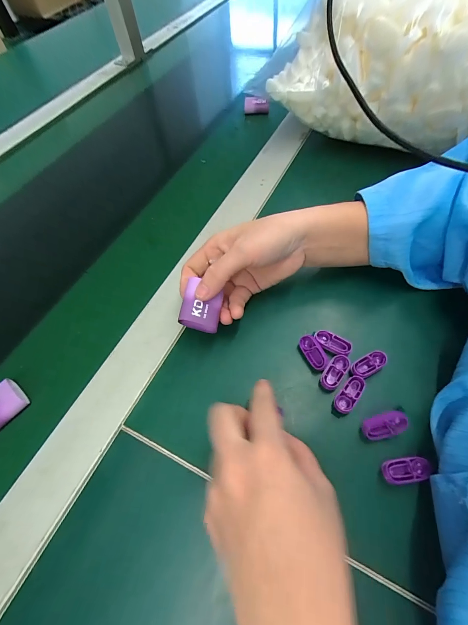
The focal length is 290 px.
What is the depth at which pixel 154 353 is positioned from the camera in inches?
10.81

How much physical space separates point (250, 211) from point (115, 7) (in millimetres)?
595

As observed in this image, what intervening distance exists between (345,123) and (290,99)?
0.260ft

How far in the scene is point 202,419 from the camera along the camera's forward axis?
0.806ft

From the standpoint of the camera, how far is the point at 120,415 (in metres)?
0.247

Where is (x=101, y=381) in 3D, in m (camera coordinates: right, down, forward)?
(-0.119, 0.062, 0.259)

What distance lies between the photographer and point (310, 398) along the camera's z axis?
252 millimetres

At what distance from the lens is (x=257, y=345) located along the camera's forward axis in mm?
275

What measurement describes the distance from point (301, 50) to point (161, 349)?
379 mm

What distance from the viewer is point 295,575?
0.133 metres

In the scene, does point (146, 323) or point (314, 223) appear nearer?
point (314, 223)

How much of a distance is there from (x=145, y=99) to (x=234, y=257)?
1.929 ft

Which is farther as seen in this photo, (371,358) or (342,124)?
(342,124)

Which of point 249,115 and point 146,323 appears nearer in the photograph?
point 146,323

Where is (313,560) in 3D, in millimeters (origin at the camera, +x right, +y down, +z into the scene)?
(38, 117, 136)

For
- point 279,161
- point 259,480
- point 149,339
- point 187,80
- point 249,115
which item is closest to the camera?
point 259,480

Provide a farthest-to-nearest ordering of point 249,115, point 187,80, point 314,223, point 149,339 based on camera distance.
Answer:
point 187,80, point 249,115, point 149,339, point 314,223

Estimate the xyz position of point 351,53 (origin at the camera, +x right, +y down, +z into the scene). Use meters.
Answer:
(0.129, -0.284, 0.316)

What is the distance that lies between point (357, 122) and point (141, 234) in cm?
31.0

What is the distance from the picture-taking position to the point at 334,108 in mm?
358

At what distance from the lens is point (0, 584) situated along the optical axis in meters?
0.195

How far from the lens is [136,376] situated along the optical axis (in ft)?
0.864

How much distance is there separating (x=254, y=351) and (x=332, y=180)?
270mm
